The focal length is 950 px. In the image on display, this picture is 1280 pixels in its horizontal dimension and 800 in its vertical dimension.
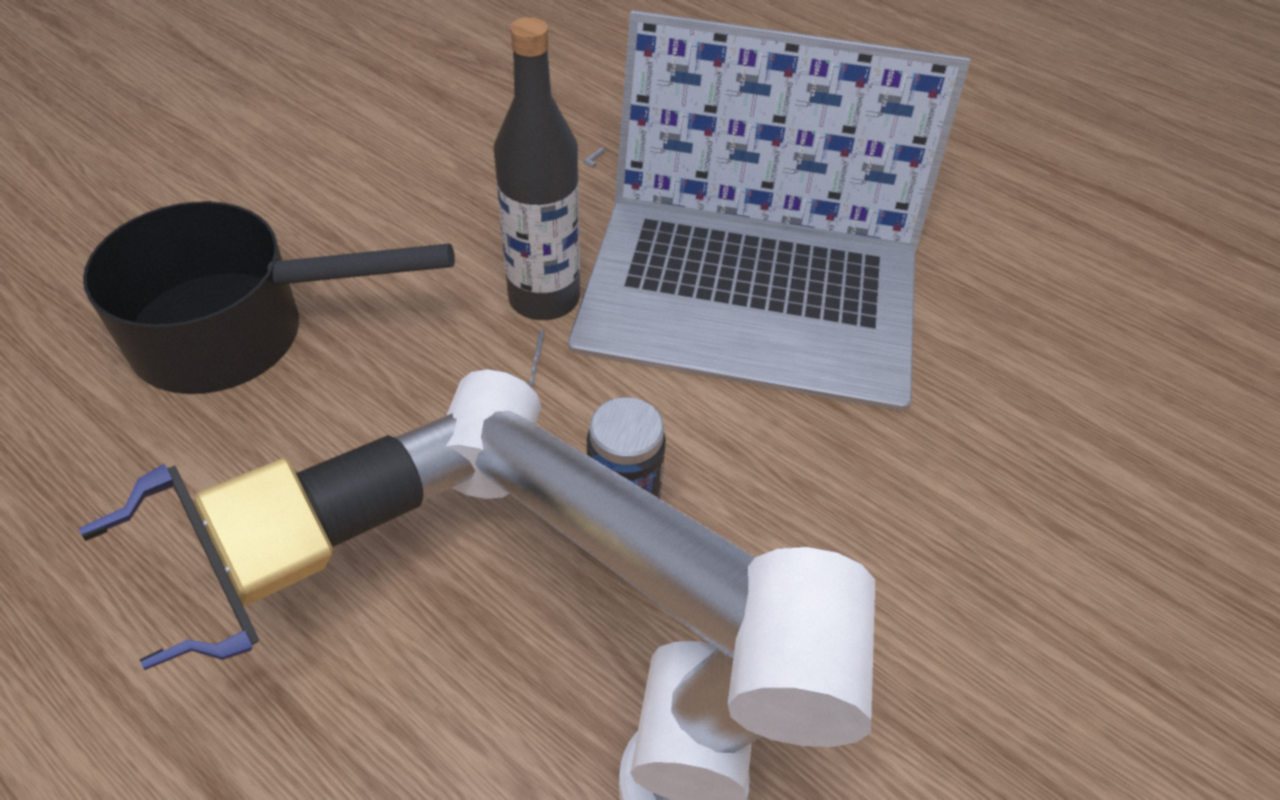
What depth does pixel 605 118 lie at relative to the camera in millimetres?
1202

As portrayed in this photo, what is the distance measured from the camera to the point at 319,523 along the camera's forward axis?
64.4 centimetres

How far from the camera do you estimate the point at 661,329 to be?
95.6 cm

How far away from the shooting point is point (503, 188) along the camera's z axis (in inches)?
33.86

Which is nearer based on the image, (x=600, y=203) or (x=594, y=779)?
(x=594, y=779)

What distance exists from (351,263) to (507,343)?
17.1 cm

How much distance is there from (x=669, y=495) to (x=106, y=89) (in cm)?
92.2

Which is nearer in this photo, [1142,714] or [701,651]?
[701,651]

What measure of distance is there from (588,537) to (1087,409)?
584 mm

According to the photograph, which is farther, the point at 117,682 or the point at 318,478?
the point at 117,682

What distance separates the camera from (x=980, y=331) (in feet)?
3.242

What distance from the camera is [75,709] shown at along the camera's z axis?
704 mm

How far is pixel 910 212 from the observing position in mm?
1022

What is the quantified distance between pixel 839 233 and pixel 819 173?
2.89 inches

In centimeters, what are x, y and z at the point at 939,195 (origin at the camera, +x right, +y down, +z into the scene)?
(35.7, -24.4, 112.9)

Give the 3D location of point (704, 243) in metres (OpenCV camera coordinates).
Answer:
(0.071, -0.172, 1.039)

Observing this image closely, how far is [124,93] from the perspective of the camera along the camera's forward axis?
3.926ft

